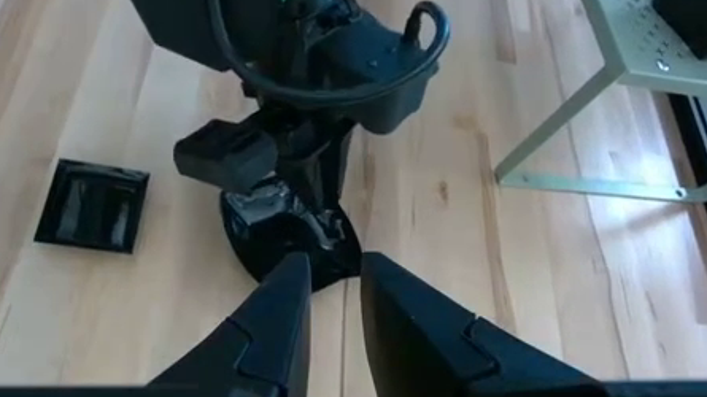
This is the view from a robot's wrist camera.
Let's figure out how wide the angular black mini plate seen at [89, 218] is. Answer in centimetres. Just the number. 6.1
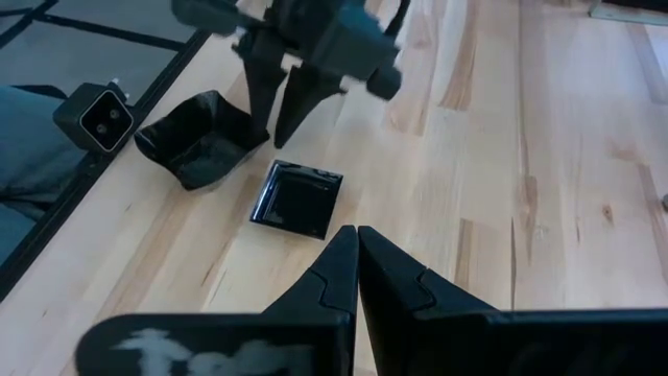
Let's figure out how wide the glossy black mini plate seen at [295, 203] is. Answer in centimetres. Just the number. 6.3
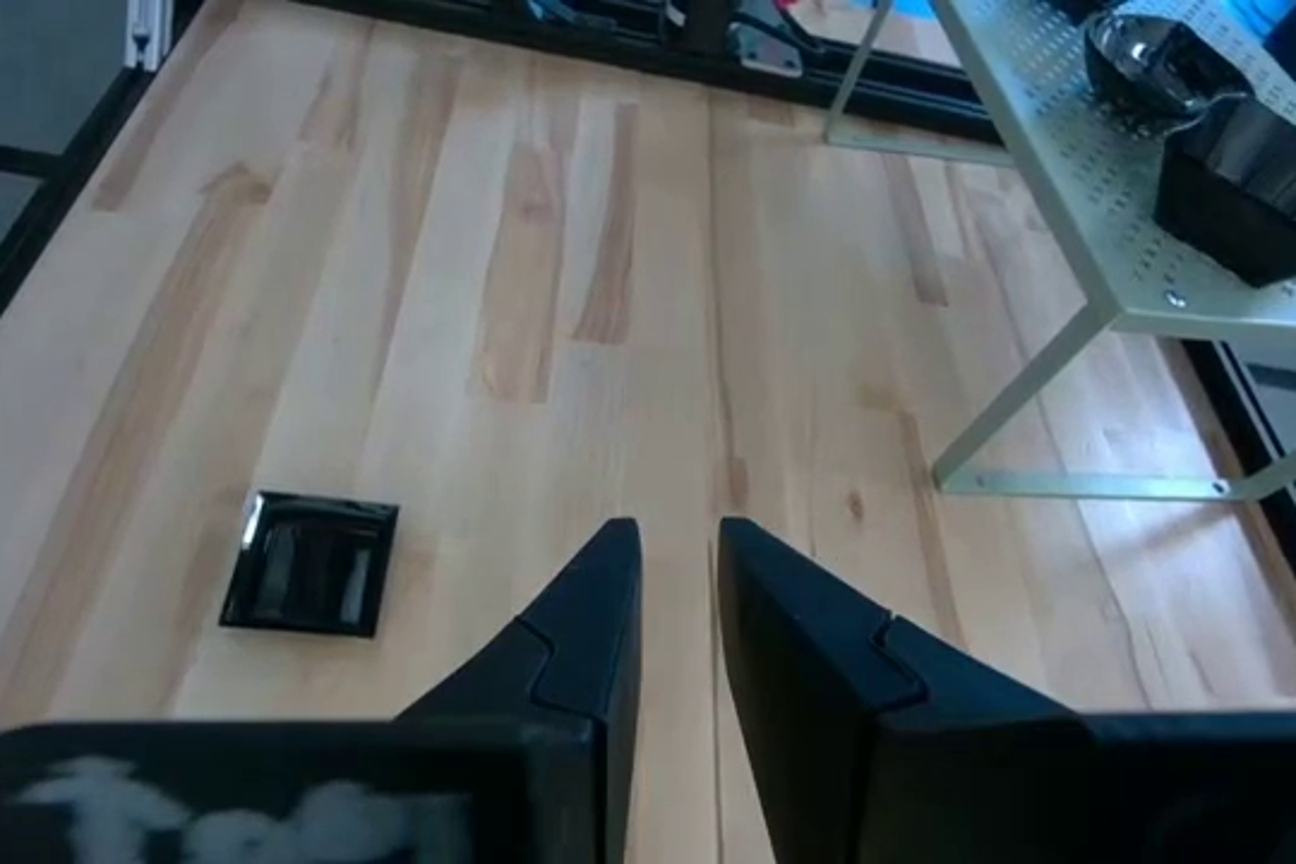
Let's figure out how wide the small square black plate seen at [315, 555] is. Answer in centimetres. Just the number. 6.1
